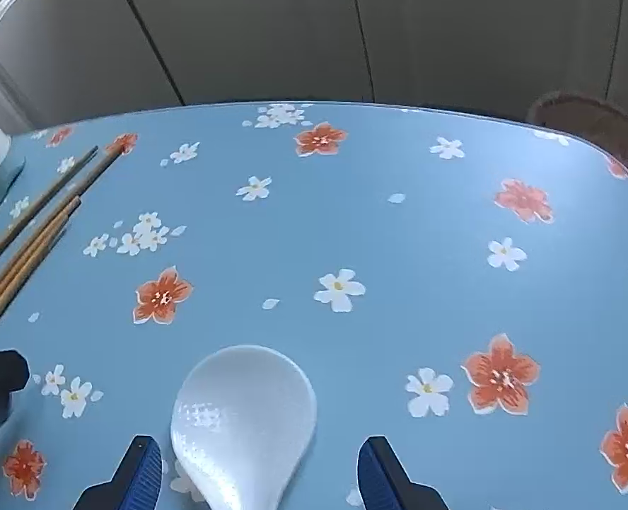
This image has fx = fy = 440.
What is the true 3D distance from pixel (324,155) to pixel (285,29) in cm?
66.1 centimeters
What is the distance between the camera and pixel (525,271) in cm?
17.3 centimeters
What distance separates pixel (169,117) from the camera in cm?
29.9 centimeters
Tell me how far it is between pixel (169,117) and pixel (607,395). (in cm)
31.2 centimeters
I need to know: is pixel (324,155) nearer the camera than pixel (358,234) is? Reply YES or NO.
NO
